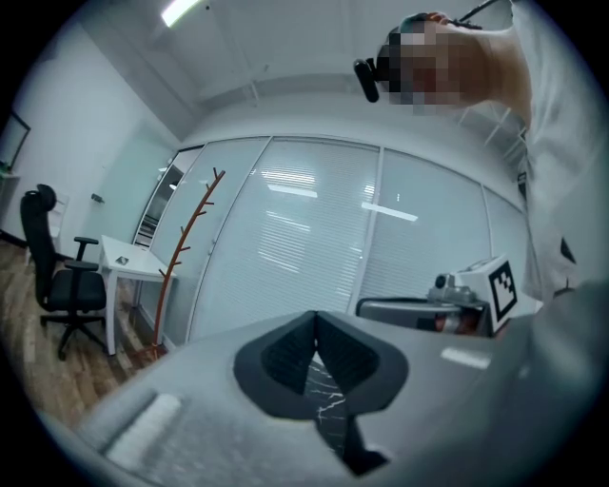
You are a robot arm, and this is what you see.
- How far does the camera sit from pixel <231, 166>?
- Pixel <231, 166> sits about 127.7 centimetres away.
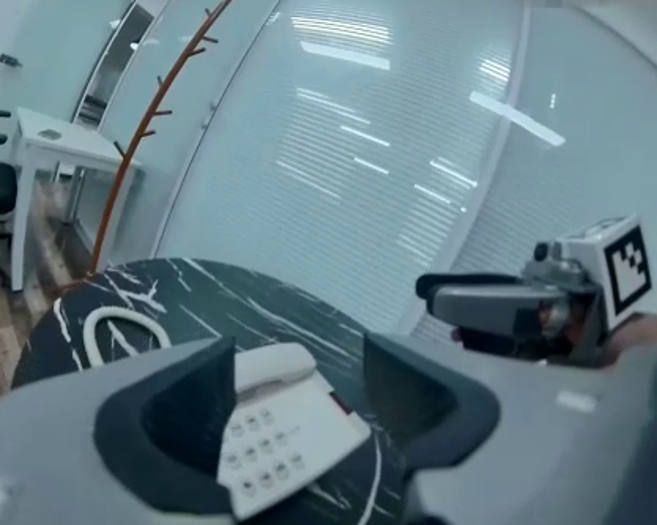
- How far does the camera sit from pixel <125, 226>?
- Pixel <125, 226> sits about 102.6 centimetres away.
